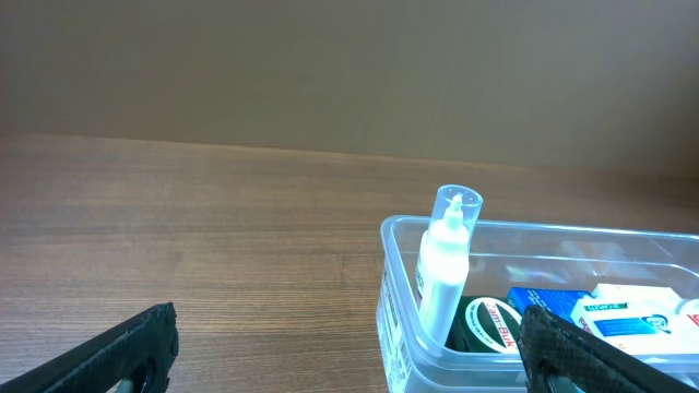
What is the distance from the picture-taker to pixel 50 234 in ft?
1.161

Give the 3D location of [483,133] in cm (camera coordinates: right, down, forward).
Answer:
(24.2, -11.6, 64.7)

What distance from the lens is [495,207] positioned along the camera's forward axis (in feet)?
1.742

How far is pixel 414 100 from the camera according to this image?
23.52 inches

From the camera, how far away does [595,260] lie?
1.059 ft

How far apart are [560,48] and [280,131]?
486 mm

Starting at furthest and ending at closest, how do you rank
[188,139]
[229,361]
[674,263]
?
[188,139]
[674,263]
[229,361]

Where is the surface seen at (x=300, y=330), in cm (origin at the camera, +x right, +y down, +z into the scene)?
(-4.2, 11.1, 29.5)

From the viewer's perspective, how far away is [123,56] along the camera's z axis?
506 mm

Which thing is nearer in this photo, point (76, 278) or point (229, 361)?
point (229, 361)

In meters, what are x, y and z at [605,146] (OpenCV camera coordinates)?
(0.507, -0.101, 0.698)

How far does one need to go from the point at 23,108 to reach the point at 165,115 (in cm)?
19.9

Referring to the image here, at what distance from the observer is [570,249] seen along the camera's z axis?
313 mm

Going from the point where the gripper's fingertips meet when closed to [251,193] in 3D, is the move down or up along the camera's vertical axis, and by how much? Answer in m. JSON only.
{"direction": "up", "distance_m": 0.038}

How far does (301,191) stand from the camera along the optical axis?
495 millimetres

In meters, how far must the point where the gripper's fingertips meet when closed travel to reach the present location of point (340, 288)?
0.253

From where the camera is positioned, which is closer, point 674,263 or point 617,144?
point 674,263

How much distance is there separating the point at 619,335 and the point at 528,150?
48.3cm

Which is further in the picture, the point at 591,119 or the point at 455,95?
the point at 591,119

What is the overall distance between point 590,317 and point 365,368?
0.180 metres

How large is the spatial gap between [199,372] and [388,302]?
144mm

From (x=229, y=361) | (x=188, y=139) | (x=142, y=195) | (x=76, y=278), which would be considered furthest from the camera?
(x=188, y=139)

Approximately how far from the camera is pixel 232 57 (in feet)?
1.722

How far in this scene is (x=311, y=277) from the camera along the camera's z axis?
35.1cm

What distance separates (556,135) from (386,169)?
34.9cm

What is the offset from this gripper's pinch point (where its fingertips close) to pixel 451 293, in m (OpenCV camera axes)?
(0.067, 0.029, 0.136)

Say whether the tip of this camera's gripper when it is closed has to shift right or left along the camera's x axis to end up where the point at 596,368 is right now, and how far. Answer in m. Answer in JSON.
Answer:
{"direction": "right", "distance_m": 0.047}
